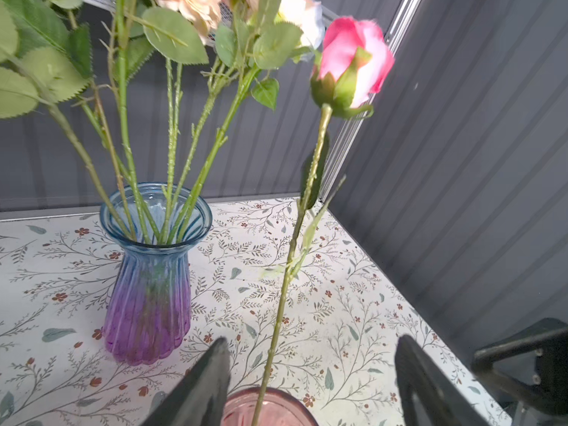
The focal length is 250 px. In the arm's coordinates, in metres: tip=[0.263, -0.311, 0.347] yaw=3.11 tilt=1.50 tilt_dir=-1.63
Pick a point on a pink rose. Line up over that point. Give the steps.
Pink rose: at (354, 61)
Going straight down, the gripper lands: below the image
Offset right in the image ≈ -0.008 m
Offset up in the image ≈ 0.116 m
Image right, in the arm's axes = (cos(yaw), sin(yaw)) = (cos(3.11), sin(3.11)) = (-1.000, 0.032)
Image up, in the arm's axes = (-sin(yaw), cos(yaw)) = (-0.032, -1.000)
Move = offset right × image right + offset up × image up = -0.008 × (-1.000, 0.032) + 0.116 × (-0.032, -1.000) = (0.004, -0.116) m
Target = tip + move = (0.263, -0.311) + (0.004, -0.116) = (0.267, -0.427) m
Distance to move = √(0.004² + (-0.116)²) = 0.116 m
Already lined up (within 0.02 m)? 0.116 ≥ 0.02, so no
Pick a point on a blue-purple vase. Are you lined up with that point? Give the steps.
Blue-purple vase: at (150, 285)
Going straight down, the gripper lands: below the image
Offset right in the image ≈ -0.118 m
Offset up in the image ≈ 0.144 m
Image right, in the arm's axes = (cos(yaw), sin(yaw)) = (cos(3.11), sin(3.11)) = (-1.000, 0.032)
Image up, in the arm's axes = (-sin(yaw), cos(yaw)) = (-0.032, -1.000)
Move = offset right × image right + offset up × image up = -0.118 × (-1.000, 0.032) + 0.144 × (-0.032, -1.000) = (0.113, -0.148) m
Target = tip + move = (0.263, -0.311) + (0.113, -0.148) = (0.376, -0.459) m
Distance to move = √(0.113² + (-0.148)²) = 0.186 m
Lined up (within 0.02 m)? 0.186 ≥ 0.02, so no
